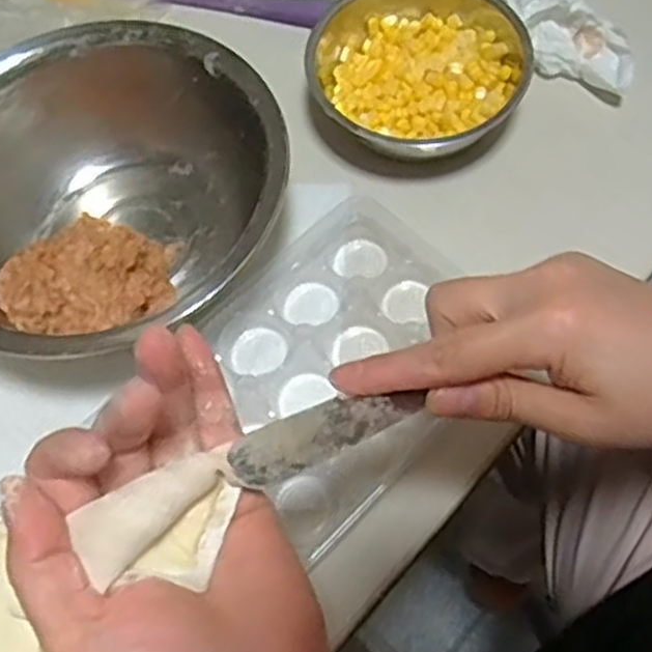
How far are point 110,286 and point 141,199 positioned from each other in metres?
0.081

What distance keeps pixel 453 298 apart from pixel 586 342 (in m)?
0.056

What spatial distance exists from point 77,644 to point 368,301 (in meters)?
0.273

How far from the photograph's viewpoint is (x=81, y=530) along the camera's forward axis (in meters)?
0.251

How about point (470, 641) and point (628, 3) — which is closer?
point (628, 3)

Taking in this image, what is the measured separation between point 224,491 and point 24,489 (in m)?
0.062

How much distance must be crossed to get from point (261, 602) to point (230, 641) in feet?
0.053

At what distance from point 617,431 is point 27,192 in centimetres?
38.9

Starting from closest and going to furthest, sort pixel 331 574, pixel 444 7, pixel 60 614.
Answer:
1. pixel 60 614
2. pixel 331 574
3. pixel 444 7

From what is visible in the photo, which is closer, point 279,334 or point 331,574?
point 331,574

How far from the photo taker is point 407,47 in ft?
1.734

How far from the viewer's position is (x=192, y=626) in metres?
0.241

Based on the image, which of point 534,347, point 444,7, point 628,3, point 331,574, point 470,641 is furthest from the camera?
point 470,641

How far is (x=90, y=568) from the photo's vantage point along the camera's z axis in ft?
0.809

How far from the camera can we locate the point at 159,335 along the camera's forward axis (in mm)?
236

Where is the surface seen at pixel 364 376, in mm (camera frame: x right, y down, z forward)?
(15, 18, 287)

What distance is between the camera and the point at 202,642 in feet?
0.786

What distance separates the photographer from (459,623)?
1.100m

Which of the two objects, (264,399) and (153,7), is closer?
(264,399)

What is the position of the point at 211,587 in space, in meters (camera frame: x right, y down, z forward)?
(-0.036, 0.084, 0.261)

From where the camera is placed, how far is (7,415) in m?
0.471

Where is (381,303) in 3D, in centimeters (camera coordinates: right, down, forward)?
(3.4, -1.4, 46.8)

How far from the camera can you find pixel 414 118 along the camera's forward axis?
20.31 inches
